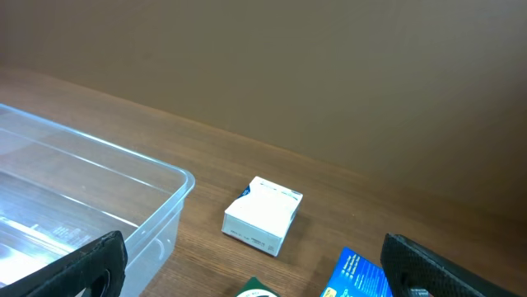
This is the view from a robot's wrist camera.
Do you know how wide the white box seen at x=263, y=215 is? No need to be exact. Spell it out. eight centimetres
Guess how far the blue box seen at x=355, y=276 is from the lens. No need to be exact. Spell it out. twenty-nine centimetres
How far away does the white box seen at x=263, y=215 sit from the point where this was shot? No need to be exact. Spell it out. thirty-four centimetres
